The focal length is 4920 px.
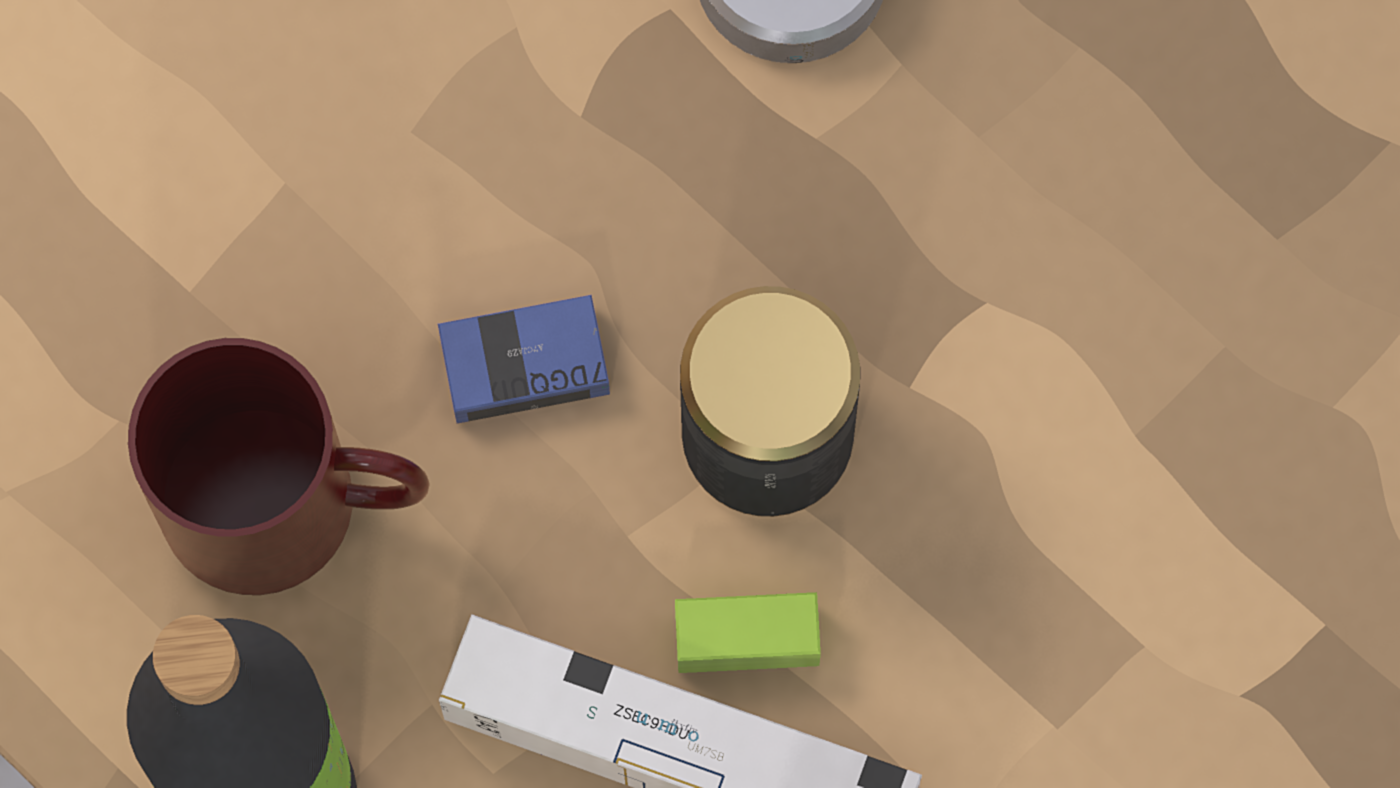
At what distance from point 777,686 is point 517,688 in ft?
0.388

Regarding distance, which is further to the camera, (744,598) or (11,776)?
(11,776)

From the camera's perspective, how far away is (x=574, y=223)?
7.029ft

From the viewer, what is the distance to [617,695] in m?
2.044

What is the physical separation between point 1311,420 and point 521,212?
0.354 metres

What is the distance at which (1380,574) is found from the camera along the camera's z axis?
6.896 ft

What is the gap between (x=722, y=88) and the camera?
215.7cm

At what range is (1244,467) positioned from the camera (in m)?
2.114

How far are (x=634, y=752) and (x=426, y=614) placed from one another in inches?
4.78

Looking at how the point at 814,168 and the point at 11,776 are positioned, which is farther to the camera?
the point at 11,776

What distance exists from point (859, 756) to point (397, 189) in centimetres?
33.0

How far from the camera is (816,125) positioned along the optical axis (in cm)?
215.3

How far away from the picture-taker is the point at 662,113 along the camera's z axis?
2.155 metres

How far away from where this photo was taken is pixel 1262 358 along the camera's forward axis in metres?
2.126

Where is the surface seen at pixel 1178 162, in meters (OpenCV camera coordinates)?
(0.209, -0.101, 2.148)

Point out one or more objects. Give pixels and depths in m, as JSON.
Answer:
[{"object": "mug", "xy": [250, 465], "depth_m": 2.112}, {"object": "bottle", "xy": [232, 711], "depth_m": 1.831}]

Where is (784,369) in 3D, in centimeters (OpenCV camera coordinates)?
(3.5, -1.0, 201.2)
